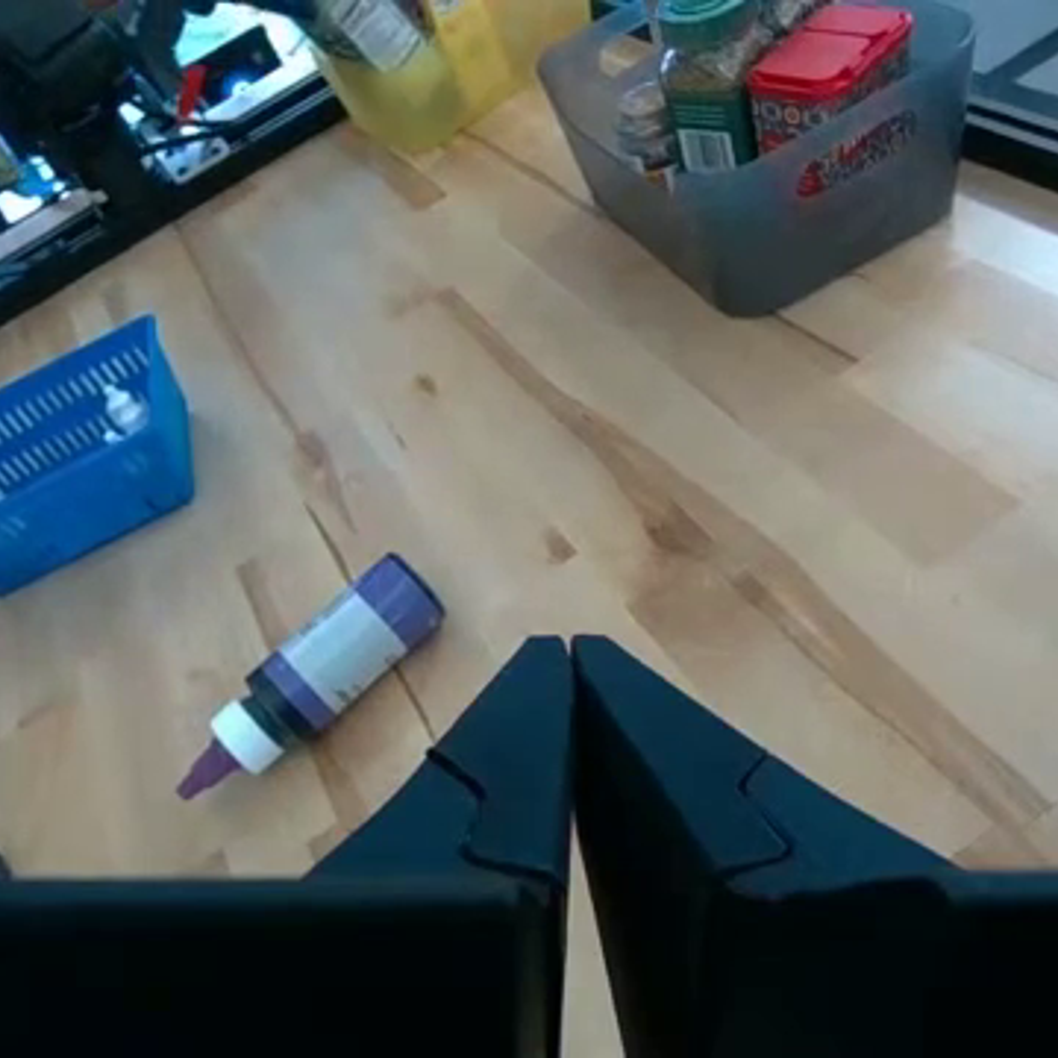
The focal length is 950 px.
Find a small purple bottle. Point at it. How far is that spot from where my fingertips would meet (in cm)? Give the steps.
Where the fingertips would meet: at (593, 692), depth ≈ 10.9 cm
Small purple bottle: at (371, 627), depth ≈ 36.0 cm
Ahead = object depth − fingertip depth = 36.0 − 10.9 = 25.1 cm
Right of the fingertips ≈ -5.9 cm
Down from the fingertips ≈ 1.8 cm
Straight-line distance = √(ahead² + right² + down²) = √(25.1² + (-5.9)² + 1.8²) = 25.8 cm
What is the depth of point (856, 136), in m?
0.378
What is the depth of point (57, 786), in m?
0.404
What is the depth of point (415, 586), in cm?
36.6
